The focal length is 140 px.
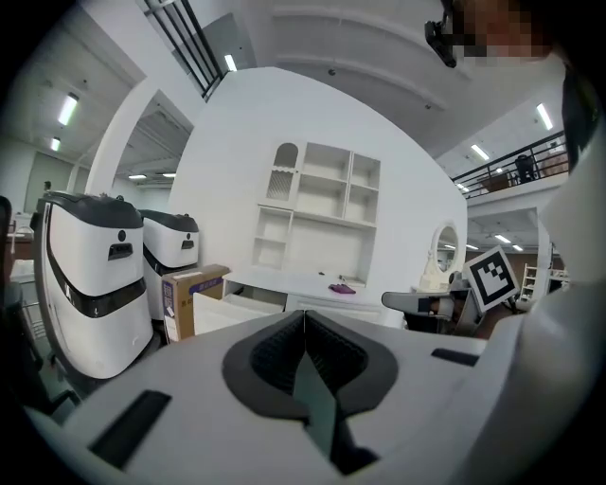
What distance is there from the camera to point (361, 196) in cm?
128.0

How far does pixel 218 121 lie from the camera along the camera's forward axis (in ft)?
4.292

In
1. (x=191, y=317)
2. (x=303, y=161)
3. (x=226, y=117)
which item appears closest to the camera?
(x=191, y=317)

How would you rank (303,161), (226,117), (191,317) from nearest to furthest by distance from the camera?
(191,317) < (303,161) < (226,117)

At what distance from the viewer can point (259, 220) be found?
113.4cm

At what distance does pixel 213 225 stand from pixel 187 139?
52.14 inches

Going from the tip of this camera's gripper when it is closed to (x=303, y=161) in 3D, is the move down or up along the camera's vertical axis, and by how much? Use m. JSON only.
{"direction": "up", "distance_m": 0.707}

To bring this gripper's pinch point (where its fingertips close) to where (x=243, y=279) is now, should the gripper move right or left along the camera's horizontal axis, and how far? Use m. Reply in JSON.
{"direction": "left", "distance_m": 0.344}

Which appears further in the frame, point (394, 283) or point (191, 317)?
point (394, 283)

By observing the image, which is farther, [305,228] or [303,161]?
[305,228]

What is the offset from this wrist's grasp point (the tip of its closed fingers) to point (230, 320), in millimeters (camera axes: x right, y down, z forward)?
(-294, 255, 375)

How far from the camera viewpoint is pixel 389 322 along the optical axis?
1.322m

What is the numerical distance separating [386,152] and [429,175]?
2.121 ft

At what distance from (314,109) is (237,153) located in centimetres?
104.2

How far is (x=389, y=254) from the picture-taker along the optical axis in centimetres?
132.1

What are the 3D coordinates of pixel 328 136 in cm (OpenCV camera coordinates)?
(26.2, -112.8, 131.7)

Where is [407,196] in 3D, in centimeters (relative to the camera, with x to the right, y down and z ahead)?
(113.9, -50.1, 132.7)

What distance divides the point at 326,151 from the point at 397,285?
4.958ft

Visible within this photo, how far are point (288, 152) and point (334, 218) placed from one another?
66.8 centimetres

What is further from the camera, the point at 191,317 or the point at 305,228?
the point at 305,228

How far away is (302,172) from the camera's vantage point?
1077mm

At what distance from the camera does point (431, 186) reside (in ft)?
4.382

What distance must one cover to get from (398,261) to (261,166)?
1705 mm

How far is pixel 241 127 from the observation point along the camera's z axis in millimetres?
1309

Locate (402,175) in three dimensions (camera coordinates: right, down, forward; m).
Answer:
(1.110, -0.745, 1.327)

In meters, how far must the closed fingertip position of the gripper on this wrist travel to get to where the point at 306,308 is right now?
0.688

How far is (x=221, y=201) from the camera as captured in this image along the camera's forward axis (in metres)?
1.309
